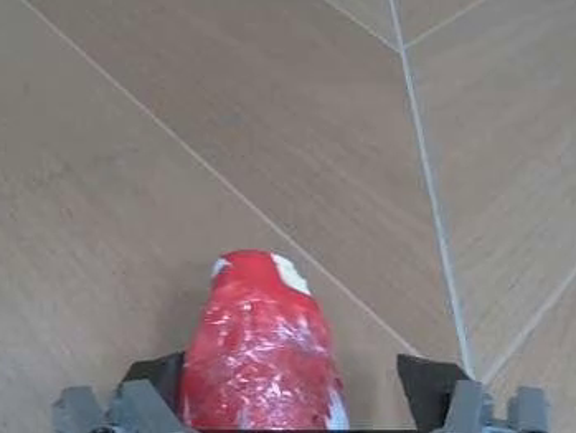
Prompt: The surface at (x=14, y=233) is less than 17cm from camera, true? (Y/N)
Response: N.

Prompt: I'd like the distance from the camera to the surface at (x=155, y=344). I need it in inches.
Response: About 9.0in.

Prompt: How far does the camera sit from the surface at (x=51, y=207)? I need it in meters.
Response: About 0.254m.

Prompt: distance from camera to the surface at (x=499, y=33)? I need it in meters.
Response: About 0.381m.

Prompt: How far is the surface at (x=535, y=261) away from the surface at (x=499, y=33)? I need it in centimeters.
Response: About 15.8cm.

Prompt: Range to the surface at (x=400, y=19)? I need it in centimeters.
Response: About 37.2cm.

